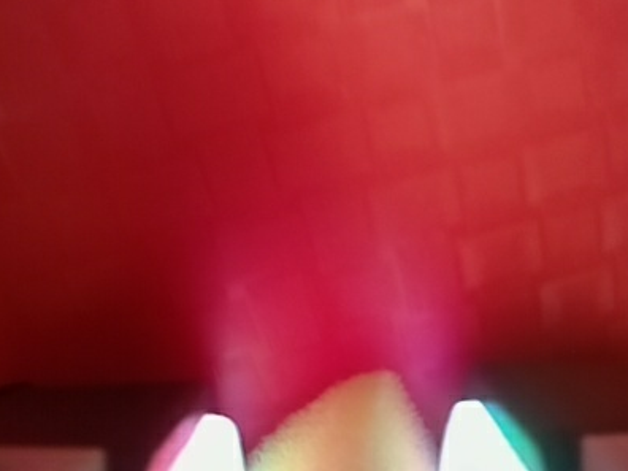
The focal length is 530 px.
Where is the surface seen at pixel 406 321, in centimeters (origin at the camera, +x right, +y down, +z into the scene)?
(1.2, 1.1, 6.5)

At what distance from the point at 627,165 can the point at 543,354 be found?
0.085 ft

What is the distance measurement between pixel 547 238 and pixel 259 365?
0.039m

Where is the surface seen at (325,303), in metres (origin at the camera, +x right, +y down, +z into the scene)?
(0.001, 0.008, 0.064)

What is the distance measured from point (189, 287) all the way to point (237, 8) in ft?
0.105

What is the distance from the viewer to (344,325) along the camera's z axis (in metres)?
0.065

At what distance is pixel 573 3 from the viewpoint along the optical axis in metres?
0.056

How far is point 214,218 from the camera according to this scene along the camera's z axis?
60 mm

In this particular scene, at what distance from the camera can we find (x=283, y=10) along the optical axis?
0.054 metres

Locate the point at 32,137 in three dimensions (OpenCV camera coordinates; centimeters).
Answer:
(-3.1, -1.1, 5.7)

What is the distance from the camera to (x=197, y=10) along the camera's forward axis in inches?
2.12

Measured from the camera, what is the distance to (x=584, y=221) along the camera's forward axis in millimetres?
63

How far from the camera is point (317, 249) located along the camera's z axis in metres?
0.062

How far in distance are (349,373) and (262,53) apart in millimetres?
40

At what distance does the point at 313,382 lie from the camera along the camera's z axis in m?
0.067

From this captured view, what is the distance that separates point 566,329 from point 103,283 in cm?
5.8

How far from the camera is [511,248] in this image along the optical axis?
0.208 feet
